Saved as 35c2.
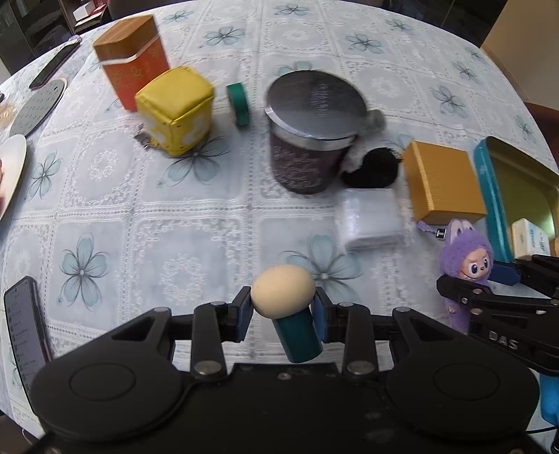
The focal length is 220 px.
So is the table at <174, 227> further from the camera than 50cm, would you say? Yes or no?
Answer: No.
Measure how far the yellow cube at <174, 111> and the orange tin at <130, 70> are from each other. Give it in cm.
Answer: 10.1cm.
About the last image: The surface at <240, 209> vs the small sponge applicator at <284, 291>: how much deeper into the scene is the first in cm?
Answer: 10.2cm.
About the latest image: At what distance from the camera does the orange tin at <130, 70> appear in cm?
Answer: 16.1cm.
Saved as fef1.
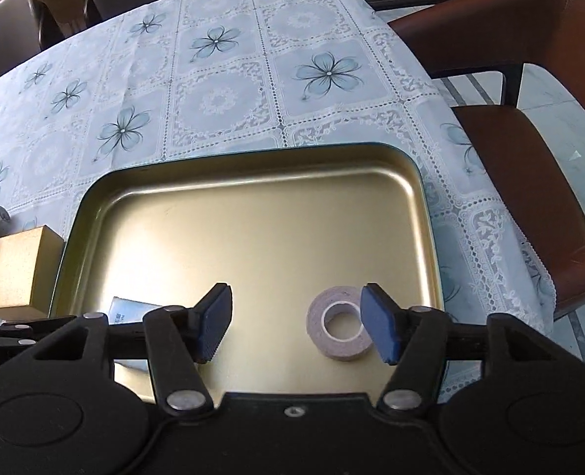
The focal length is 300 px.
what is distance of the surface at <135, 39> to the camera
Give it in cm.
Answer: 40.1cm.
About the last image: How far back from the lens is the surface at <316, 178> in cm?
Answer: 24.8cm.
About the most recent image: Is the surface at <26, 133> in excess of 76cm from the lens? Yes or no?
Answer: No.
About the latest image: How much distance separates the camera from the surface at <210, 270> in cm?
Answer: 22.9cm.
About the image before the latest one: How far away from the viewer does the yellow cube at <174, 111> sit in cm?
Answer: 17.2cm.
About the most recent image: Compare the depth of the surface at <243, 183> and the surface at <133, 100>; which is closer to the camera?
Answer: The surface at <243, 183>.
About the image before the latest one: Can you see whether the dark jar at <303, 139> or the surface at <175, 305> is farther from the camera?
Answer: The surface at <175, 305>.
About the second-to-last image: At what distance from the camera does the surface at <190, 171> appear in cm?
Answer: 22.5cm.
